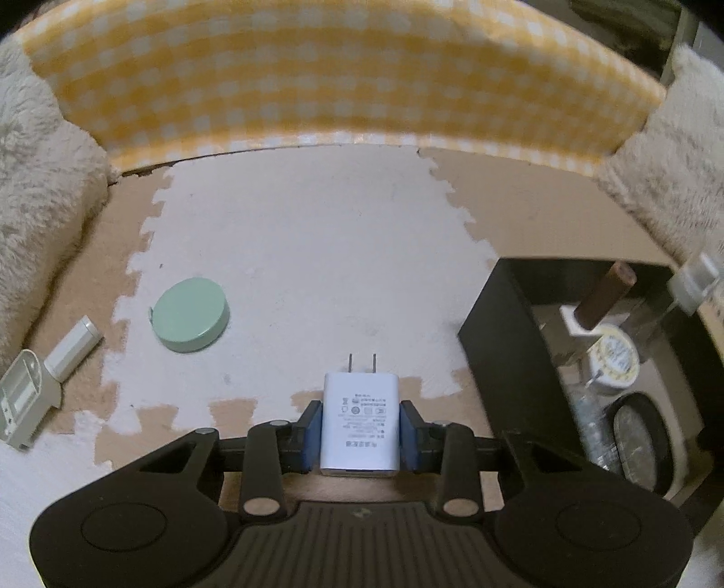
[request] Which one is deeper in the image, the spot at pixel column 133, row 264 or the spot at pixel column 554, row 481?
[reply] the spot at pixel column 133, row 264
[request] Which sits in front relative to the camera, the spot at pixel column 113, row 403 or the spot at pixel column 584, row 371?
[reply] the spot at pixel column 113, row 403
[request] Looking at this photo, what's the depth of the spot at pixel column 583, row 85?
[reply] 27.0 centimetres
